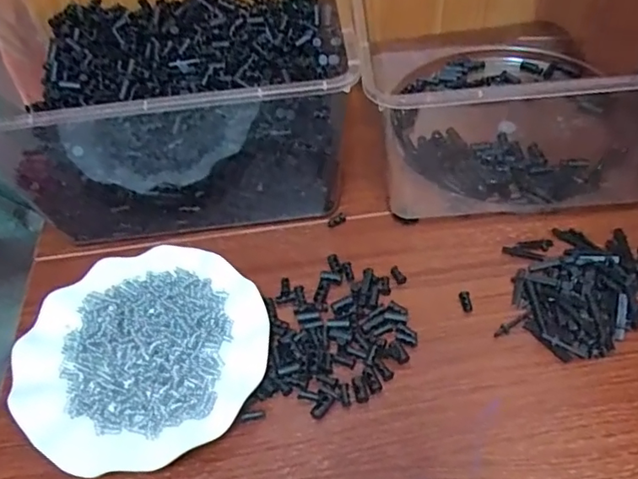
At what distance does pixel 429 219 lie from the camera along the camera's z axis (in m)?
0.487

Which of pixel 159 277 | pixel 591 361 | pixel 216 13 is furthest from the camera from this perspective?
pixel 216 13

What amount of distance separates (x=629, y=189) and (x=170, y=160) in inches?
15.40

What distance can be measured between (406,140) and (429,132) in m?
0.031

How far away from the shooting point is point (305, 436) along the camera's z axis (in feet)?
1.207

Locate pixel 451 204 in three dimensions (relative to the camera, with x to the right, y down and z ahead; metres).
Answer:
(0.116, -0.029, 0.491)

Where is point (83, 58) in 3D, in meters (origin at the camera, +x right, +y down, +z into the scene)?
(-0.214, -0.161, 0.534)

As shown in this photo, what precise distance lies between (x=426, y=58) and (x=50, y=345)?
46.8 centimetres

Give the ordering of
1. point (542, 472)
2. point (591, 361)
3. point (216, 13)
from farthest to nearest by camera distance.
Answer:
1. point (216, 13)
2. point (591, 361)
3. point (542, 472)

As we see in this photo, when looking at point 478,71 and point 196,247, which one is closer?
point 196,247

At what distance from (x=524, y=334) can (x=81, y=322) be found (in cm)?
34.0

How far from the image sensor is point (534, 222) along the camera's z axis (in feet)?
1.559

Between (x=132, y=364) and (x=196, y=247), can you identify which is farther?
(x=196, y=247)

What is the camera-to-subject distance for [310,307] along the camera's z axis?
0.435 meters

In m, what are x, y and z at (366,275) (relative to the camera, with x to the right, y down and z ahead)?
(0.039, 0.031, 0.449)

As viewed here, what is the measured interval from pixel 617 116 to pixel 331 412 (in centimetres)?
41.8

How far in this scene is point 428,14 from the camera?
64.7 cm

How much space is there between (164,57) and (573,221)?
0.405 metres

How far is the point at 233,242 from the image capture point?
19.23 inches

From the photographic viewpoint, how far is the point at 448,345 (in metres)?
0.407

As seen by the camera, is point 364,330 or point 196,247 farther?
point 196,247

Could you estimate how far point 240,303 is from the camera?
1.399 feet

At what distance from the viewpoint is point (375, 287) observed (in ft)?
1.446
